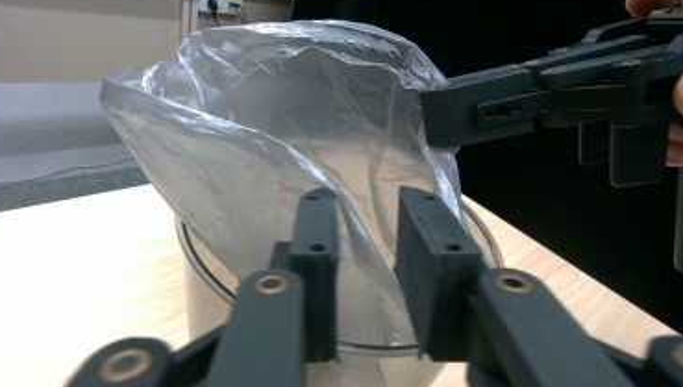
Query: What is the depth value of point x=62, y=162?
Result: around 147.6 cm
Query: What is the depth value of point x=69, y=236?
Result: around 36.0 cm
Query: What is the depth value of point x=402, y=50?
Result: around 17.7 cm
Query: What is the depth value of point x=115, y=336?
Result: around 28.9 cm
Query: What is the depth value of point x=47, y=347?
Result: around 27.0 cm
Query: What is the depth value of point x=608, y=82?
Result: around 14.3 cm
